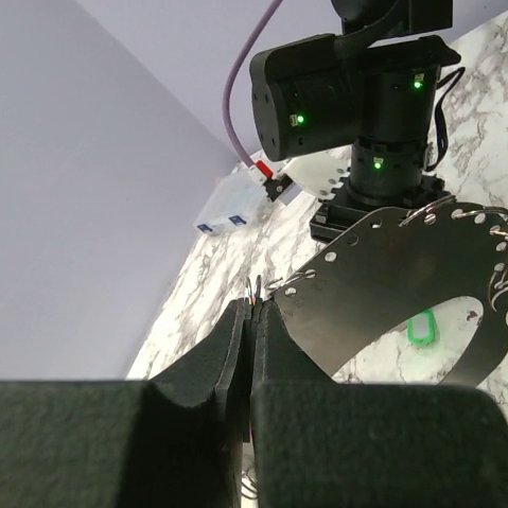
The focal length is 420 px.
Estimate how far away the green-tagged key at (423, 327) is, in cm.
37.7
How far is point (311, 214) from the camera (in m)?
0.64
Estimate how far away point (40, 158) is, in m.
0.73
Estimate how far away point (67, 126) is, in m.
0.77
